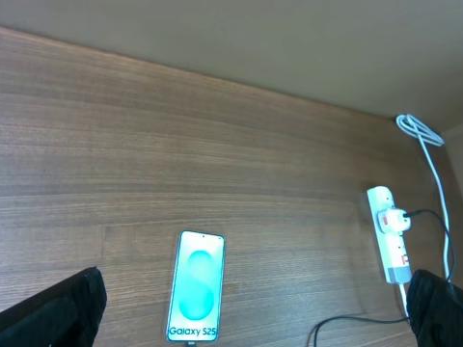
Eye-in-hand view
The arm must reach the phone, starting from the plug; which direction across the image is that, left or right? left
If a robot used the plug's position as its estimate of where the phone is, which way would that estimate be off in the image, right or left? right
